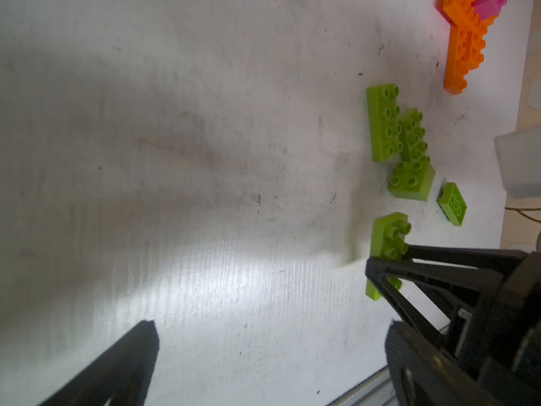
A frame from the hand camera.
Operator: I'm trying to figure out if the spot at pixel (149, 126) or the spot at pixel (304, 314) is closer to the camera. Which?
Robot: spot at pixel (149, 126)
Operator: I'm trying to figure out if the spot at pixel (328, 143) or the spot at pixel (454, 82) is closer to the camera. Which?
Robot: spot at pixel (328, 143)
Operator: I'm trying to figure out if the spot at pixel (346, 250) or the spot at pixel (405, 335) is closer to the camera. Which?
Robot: spot at pixel (405, 335)
